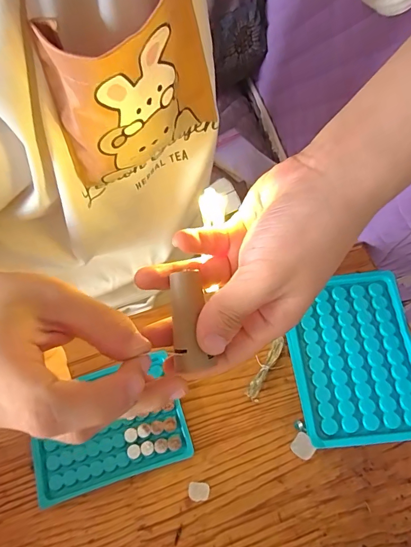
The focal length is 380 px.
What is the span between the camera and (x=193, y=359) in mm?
186

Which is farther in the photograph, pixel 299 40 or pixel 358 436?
pixel 299 40

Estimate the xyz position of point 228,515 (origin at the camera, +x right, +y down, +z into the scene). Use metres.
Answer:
(0.018, 0.199, 0.314)

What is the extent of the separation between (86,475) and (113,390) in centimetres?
23.4

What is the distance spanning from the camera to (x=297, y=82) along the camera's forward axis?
0.47 metres

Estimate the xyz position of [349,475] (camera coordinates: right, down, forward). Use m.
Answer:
(0.121, 0.170, 0.323)

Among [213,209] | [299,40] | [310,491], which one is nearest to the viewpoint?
[213,209]

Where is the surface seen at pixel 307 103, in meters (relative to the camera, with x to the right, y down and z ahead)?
(0.122, -0.203, 0.458)

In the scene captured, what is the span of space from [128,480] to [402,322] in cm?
26.5

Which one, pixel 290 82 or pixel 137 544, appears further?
pixel 290 82

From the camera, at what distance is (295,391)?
0.35m

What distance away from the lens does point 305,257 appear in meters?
0.16

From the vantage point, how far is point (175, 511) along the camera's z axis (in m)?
0.32

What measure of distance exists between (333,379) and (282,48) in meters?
0.42

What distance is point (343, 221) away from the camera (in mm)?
163

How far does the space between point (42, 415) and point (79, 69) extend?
144 mm

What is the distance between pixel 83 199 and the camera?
10.97 inches

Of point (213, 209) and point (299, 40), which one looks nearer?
point (213, 209)

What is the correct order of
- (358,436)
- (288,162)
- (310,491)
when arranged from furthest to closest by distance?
1. (310,491)
2. (358,436)
3. (288,162)

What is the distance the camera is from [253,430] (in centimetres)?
34.0

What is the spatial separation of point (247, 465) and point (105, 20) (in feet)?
1.09

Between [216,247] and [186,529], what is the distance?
9.76 inches

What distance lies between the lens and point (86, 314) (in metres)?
0.17
